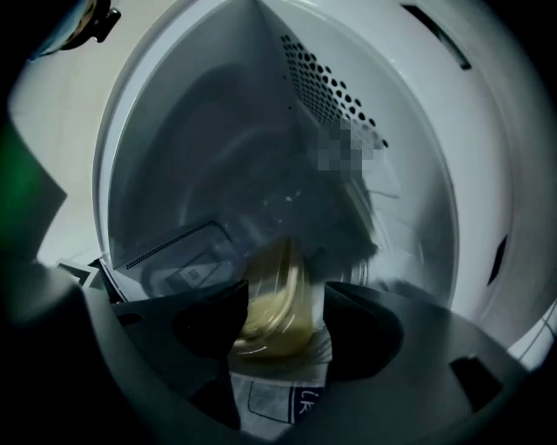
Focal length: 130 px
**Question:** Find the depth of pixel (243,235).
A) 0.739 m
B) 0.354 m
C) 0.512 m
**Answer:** B)

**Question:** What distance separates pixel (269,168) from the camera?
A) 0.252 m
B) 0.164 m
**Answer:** A)

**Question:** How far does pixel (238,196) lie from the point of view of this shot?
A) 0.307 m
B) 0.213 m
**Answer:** A)

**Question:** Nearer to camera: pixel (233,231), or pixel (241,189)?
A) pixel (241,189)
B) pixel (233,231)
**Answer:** A)

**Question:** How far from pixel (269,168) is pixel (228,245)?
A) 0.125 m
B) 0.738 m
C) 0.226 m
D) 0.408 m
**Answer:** C)

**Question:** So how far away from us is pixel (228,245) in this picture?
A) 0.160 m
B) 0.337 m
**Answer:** B)

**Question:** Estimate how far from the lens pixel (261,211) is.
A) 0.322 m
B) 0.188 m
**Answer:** A)

